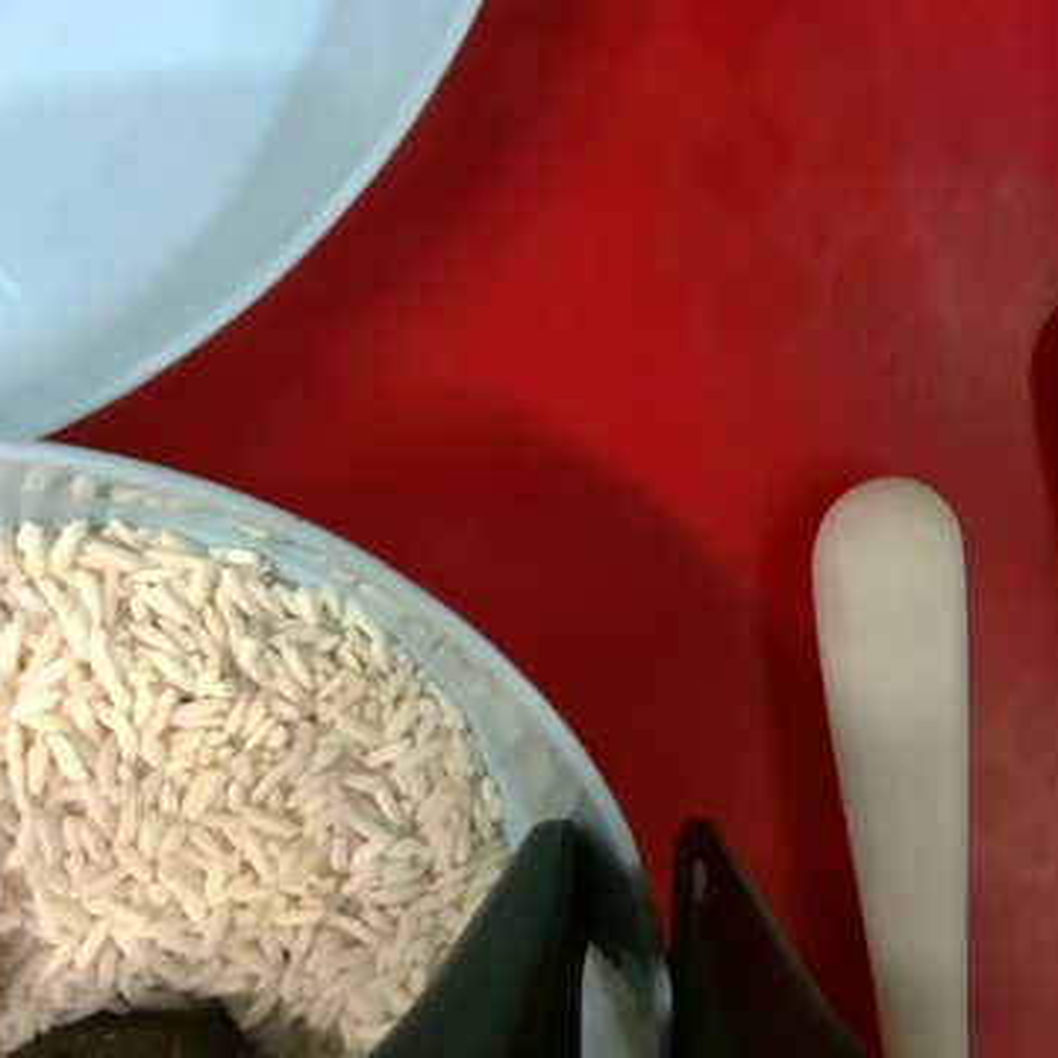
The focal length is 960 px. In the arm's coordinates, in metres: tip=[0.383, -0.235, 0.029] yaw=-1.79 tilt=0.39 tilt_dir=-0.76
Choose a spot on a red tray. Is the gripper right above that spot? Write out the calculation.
Red tray: pixel (868, 263)
Spot straight below the gripper: (572, 748)
Gap right in the image ≈ 0.041 m
Gap up in the image ≈ 0.066 m
Image right, in the arm's axes = (cos(yaw), sin(yaw)) = (cos(-1.79), sin(-1.79)) = (-0.217, -0.976)
Image up, in the arm's axes = (-sin(yaw), cos(yaw)) = (0.976, -0.217)
Move = gap right × image right + gap up × image up = 0.041 × (-0.217, -0.976) + 0.066 × (0.976, -0.217) = (0.056, -0.054) m
Goal = tip + move = (0.383, -0.235) + (0.056, -0.054) = (0.439, -0.289) m
Distance to move = √(0.056² + (-0.054)²) = 0.078 m
Lined up (within 0.02 m)? 0.078 ≥ 0.02, so no
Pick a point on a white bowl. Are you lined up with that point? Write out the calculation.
White bowl: pixel (462, 665)
Spot straight below the gripper: (572, 748)
Gap right in the image ≈ -0.014 m
Gap up in the image ≈ 0.014 m
Image right, in the arm's axes = (cos(yaw), sin(yaw)) = (cos(-1.79), sin(-1.79)) = (-0.217, -0.976)
Image up, in the arm's axes = (-sin(yaw), cos(yaw)) = (0.976, -0.217)
Move = gap right × image right + gap up × image up = -0.014 × (-0.217, -0.976) + 0.014 × (0.976, -0.217) = (0.017, 0.011) m
Goal = tip + move = (0.383, -0.235) + (0.017, 0.011) = (0.400, -0.224) m
Distance to move = √(0.017² + 0.011²) = 0.02025 m
Lined up (within 0.02 m)? 0.02025 ≥ 0.02, so no
